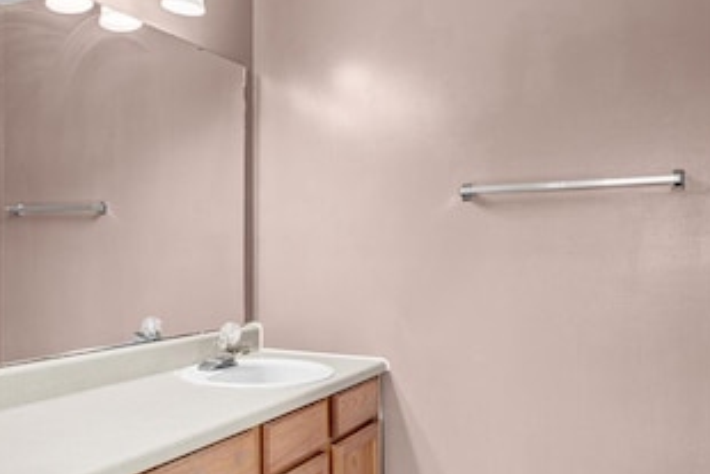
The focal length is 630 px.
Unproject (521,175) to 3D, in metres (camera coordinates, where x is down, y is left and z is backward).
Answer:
(-0.20, -0.52, -2.09)

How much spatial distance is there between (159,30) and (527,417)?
1.73m

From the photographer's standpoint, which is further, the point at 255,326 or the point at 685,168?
the point at 255,326

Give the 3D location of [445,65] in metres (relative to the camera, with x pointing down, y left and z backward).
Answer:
(-0.58, -0.30, -2.20)

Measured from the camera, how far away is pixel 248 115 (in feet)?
8.13

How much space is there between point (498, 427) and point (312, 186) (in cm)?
106

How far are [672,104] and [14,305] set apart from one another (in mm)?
1897

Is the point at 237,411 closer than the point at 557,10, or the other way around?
the point at 237,411

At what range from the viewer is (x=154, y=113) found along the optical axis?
6.77 ft

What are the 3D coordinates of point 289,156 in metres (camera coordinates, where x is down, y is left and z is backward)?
(-0.31, 0.26, -2.44)

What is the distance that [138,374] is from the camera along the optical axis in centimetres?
191

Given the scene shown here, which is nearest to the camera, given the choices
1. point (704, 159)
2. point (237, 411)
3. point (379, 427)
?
point (237, 411)

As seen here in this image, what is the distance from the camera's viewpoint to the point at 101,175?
1864 mm

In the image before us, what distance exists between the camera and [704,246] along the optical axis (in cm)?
188

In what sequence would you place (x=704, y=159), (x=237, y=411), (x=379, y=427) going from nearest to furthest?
1. (x=237, y=411)
2. (x=704, y=159)
3. (x=379, y=427)

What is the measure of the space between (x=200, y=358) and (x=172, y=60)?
41.0 inches

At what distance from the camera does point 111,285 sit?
74.1 inches

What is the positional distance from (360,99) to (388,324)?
82 cm

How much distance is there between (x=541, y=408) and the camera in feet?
6.72

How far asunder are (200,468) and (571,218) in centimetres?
133

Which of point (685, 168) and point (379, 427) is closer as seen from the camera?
point (685, 168)

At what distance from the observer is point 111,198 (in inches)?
74.8

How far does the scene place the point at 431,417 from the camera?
7.20 ft
